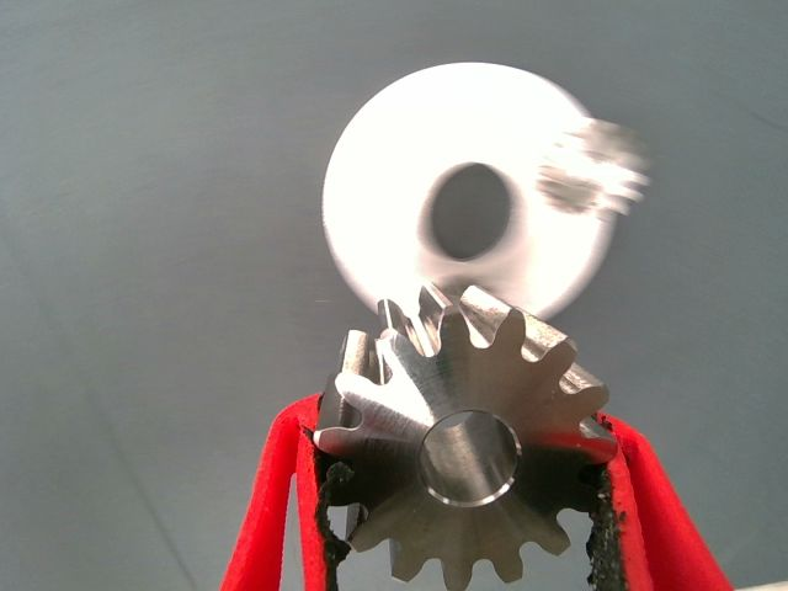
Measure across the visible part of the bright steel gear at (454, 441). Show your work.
Real size: about 4.6 cm
Endpoints: (333, 378), (586, 510)
Apparent size = sqrt((586 - 333)^2 + (510 - 378)^2) = 285 px
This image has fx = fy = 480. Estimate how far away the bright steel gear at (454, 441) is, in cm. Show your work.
Distance = focal length * real size / apparent size = 480 * 4.6 / 285 = 7.7 cm
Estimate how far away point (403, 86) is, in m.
0.23
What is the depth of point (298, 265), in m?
0.25
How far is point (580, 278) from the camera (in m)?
0.26
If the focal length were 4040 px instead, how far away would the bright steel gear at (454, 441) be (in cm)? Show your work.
Distance = focal length * real size / apparent size = 4040 * 4.6 / 285 = 65.2 cm
